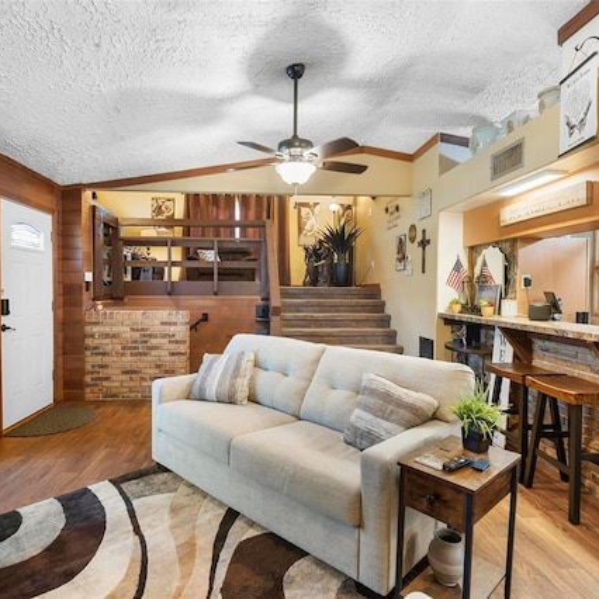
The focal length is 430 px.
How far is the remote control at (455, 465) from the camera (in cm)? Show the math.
Edge pixels: (442, 469), (471, 458)
True size across the line of sight ~ 11.8 cm
Size in pixels = sqrt((471 - 442)**2 + (469 - 458)**2) = 31 px
Depth = focal length * true size / size in pixels = 430 * 11.8 / 31 = 163.7 cm
